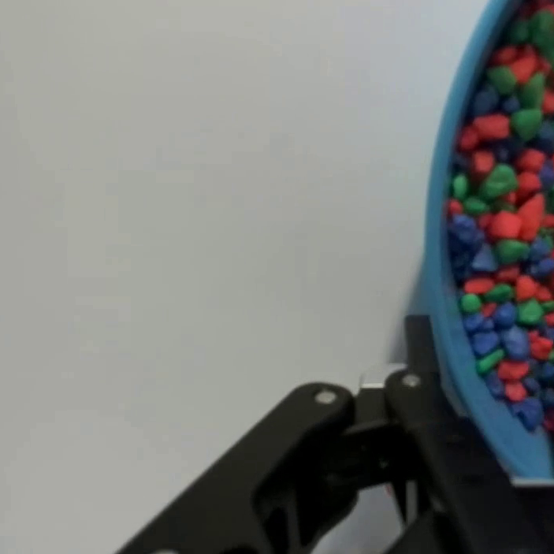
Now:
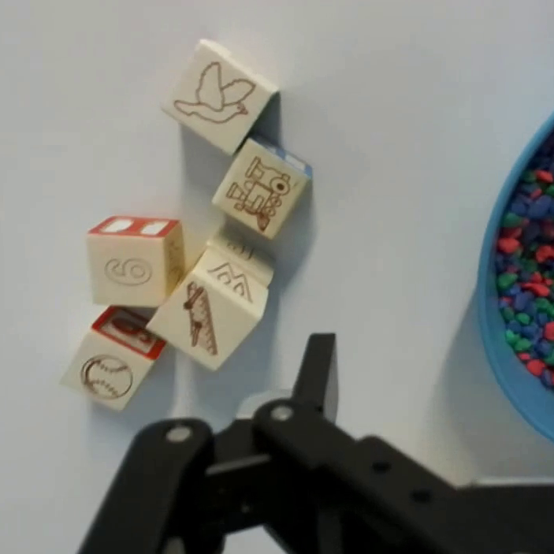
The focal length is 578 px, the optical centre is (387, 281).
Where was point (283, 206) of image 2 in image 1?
out of view
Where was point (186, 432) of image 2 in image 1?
on the gripper
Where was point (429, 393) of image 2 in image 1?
out of view
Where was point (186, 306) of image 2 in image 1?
out of view
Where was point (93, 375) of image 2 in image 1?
out of view
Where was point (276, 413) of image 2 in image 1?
on the gripper
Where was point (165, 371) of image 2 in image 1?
out of view
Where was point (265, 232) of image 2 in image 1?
out of view
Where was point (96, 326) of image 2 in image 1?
out of view
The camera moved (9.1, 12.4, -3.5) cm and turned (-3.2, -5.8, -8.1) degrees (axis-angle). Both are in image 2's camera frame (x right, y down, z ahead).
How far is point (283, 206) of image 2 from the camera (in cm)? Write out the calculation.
In image 1: out of view, so can't triangulate
Depth by eye: about 23.1 cm
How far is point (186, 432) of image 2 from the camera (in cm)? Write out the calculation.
In image 1: it moves with the camera, so can't triangulate
Depth by eye: about 10.7 cm
